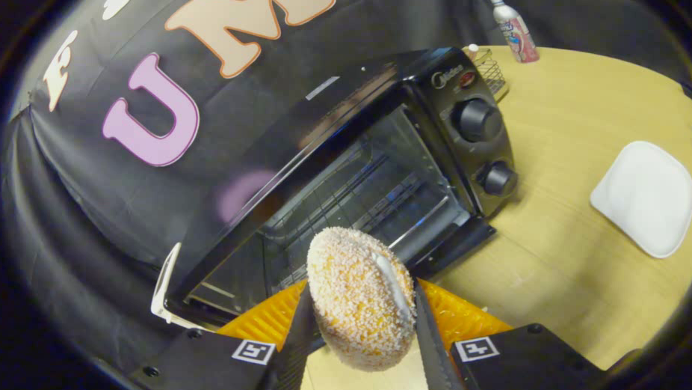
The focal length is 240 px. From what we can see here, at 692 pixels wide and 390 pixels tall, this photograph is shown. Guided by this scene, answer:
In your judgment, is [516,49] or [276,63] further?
[276,63]

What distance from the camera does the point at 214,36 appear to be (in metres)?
0.410

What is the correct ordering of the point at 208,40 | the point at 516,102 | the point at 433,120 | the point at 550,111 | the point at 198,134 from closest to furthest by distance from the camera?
the point at 433,120, the point at 550,111, the point at 516,102, the point at 208,40, the point at 198,134

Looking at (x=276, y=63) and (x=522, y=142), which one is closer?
(x=522, y=142)

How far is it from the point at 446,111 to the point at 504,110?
0.295 meters

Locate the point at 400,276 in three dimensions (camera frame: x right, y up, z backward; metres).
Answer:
(0.027, -0.048, -0.116)

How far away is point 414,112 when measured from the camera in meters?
0.143

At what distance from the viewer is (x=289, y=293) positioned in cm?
12.2

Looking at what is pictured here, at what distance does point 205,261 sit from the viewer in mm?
151

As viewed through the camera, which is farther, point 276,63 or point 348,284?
point 276,63

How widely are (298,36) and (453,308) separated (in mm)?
665

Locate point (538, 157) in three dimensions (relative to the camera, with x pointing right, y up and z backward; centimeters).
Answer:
(24.1, 5.3, -23.6)

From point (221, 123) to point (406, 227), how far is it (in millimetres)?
548

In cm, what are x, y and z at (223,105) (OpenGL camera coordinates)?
(-31.5, 25.4, -52.5)

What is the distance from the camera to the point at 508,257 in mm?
193

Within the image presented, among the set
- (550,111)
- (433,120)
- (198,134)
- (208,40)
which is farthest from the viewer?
(198,134)

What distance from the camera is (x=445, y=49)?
0.419ft

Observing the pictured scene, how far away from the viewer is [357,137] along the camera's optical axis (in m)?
0.139

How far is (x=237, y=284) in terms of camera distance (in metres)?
0.233

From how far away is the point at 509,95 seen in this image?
34.4cm

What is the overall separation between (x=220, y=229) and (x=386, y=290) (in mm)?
128

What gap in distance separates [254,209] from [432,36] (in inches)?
30.32

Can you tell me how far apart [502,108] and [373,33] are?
0.432 meters
